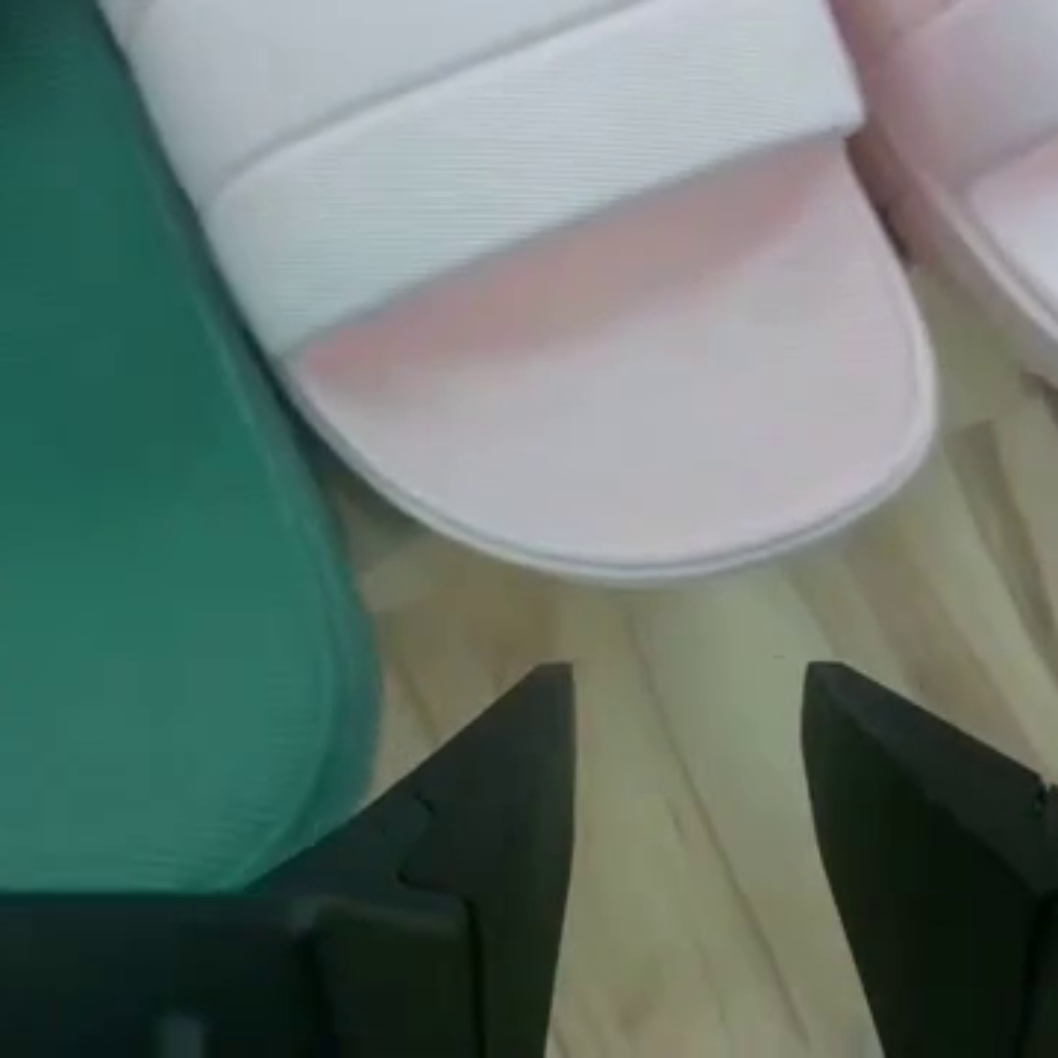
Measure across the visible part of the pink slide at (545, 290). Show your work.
True size ≈ 10.0 cm
Endpoints: (233, 290), (909, 290)
Size in the image = 909 − 233 = 676 px
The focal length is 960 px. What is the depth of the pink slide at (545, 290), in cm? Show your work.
Distance from the camera = focal length × true size / size in the image = 960 × 10.0 / 676 = 14.2 cm
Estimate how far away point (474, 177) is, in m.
0.12
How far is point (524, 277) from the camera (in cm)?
13.2
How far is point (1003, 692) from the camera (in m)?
0.32
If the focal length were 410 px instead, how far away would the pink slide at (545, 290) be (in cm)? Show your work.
Distance from the camera = focal length × true size / size in the image = 410 × 10.0 / 676 = 6.1 cm
